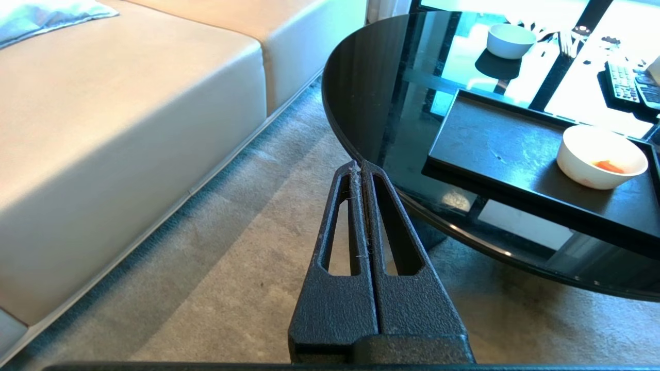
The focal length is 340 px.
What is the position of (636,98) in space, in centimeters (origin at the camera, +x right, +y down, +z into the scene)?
(66.6, -21.0, 73.6)

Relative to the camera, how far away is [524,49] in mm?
840

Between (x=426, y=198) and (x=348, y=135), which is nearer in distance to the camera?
(x=426, y=198)

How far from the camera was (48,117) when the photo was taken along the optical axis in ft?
2.05

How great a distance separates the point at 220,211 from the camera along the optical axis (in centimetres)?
104.3

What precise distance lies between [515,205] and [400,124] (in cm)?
24.5

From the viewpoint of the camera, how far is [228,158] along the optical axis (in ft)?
3.34

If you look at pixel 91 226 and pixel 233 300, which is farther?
pixel 233 300

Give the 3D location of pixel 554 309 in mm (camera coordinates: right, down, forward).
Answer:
(579, 299, 876)

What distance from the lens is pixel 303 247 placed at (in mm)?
969

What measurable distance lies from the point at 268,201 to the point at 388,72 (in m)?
0.54

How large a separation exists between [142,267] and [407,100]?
792mm

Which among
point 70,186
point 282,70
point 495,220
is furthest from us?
point 282,70

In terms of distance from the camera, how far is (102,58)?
77.3cm

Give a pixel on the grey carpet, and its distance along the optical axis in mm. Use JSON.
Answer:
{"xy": [232, 267], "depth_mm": 912}

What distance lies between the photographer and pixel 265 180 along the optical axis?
1.14 meters

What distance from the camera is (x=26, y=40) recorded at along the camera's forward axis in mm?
796

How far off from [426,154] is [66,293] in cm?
74.7
